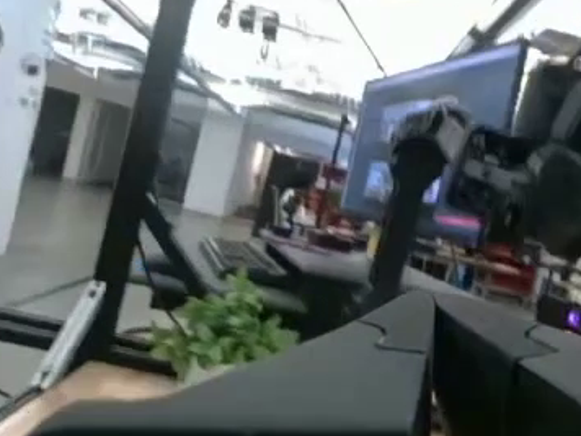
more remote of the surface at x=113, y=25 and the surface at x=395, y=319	surface at x=113, y=25
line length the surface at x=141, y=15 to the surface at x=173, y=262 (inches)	182.5
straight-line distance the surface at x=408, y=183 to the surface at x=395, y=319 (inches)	25.9
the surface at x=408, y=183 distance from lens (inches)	28.3
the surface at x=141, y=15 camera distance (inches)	192.5
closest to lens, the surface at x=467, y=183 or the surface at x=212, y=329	surface at x=467, y=183
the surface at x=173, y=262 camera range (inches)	30.3
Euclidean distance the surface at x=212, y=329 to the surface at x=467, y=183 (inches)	16.1
